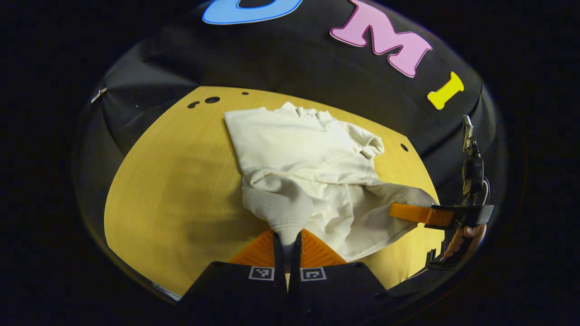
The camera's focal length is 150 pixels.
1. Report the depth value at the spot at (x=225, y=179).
9.7 inches.
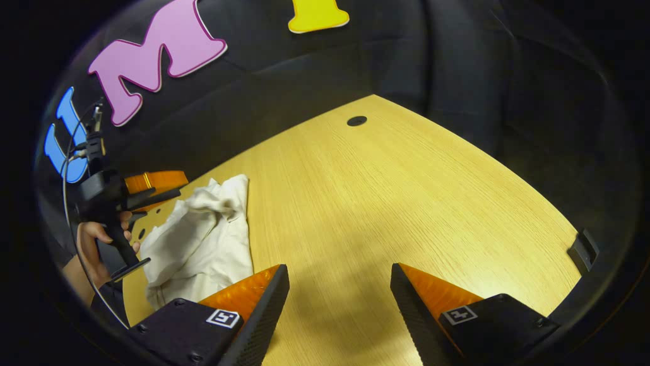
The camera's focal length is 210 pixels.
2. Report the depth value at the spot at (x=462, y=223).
8.3 inches.
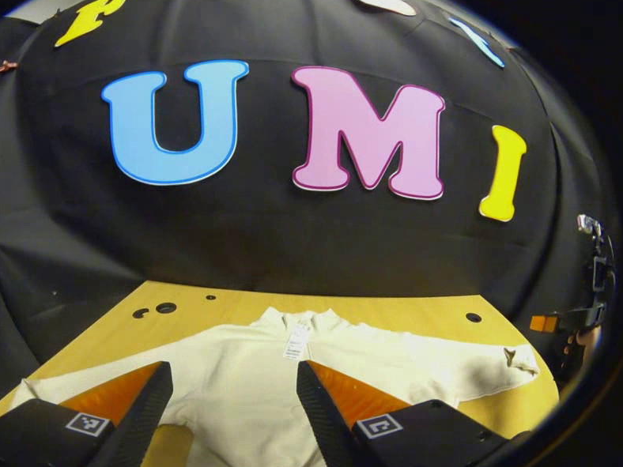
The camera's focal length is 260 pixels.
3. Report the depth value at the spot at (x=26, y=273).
13.6 inches.
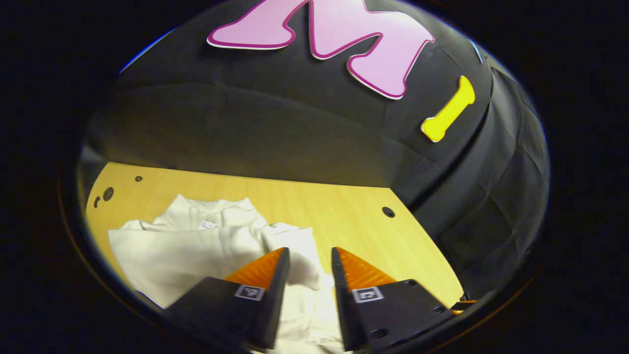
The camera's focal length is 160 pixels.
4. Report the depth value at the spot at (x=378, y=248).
13.0 inches.
